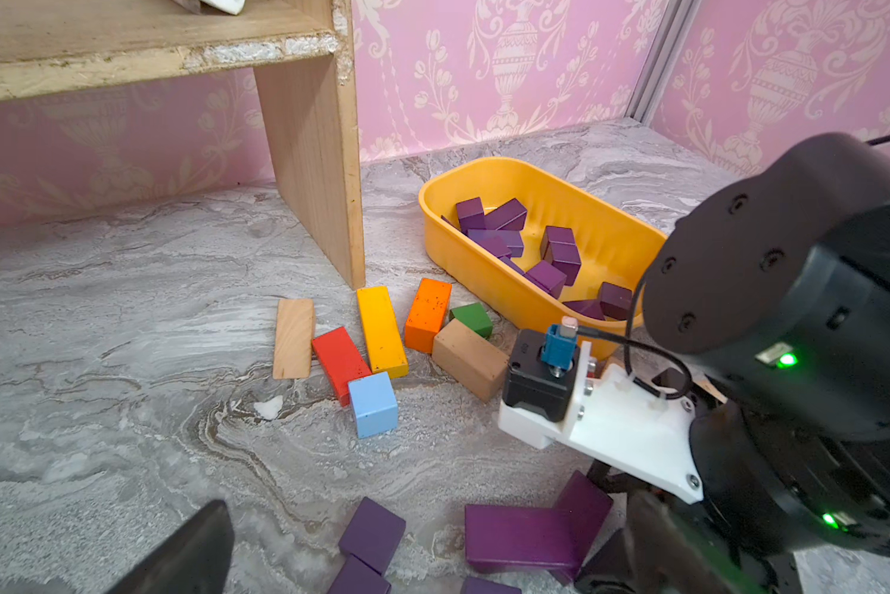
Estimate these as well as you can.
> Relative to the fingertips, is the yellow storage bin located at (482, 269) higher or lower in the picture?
higher
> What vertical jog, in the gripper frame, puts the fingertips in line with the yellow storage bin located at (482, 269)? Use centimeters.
6.4 down
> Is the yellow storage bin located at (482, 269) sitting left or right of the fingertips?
right
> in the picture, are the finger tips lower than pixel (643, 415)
yes
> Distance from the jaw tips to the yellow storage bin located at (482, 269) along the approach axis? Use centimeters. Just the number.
26.9
